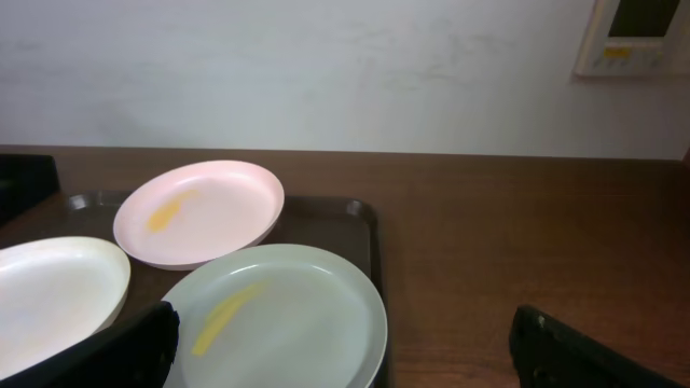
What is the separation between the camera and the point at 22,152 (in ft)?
2.00

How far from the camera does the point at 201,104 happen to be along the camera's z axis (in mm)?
591

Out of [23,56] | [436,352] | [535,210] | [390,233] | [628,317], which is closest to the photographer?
[436,352]

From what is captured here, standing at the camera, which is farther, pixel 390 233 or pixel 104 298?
pixel 390 233

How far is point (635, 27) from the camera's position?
513 mm

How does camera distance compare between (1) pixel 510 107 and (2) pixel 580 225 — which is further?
(1) pixel 510 107

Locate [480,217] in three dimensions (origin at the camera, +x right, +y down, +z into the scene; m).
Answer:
(0.176, 0.031, 0.443)

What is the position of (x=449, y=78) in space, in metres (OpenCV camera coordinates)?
(0.173, -0.185, 0.562)

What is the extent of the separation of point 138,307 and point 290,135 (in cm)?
37.7

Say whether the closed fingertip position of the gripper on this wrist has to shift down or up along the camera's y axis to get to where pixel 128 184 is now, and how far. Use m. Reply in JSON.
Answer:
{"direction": "up", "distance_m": 0.046}

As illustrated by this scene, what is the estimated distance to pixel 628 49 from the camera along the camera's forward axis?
0.53m

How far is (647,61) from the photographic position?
1.756 ft

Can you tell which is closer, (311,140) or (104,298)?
(104,298)

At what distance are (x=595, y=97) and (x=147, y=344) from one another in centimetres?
70.1

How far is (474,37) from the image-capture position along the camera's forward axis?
532 millimetres

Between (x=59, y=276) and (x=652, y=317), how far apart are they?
55.4cm

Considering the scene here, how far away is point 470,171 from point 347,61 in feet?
0.86

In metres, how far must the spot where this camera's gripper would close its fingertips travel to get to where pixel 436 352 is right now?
0.21

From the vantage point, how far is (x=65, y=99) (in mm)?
593

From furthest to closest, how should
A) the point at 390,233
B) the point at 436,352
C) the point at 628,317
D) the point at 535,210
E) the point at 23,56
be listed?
1. the point at 23,56
2. the point at 535,210
3. the point at 390,233
4. the point at 628,317
5. the point at 436,352

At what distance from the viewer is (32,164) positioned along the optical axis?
1.560 feet

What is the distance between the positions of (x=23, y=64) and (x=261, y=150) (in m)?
0.41

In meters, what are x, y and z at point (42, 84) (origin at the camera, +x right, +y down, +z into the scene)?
(-0.503, -0.182, 0.582)

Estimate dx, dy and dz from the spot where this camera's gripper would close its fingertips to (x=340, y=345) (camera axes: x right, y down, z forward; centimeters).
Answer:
(-0.1, 8.4, 17.7)

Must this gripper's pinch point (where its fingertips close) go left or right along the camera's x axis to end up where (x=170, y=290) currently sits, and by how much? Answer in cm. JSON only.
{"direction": "left", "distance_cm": 14.6}

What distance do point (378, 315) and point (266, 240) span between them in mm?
170

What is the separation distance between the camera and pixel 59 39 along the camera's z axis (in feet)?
1.80
